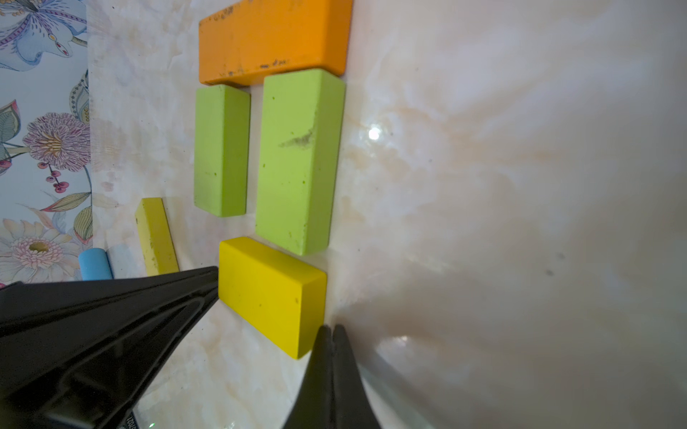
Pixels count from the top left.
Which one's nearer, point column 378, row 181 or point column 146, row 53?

point column 378, row 181

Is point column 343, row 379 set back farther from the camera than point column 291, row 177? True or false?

false

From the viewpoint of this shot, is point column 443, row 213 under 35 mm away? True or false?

false

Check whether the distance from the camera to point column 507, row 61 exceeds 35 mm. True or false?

true

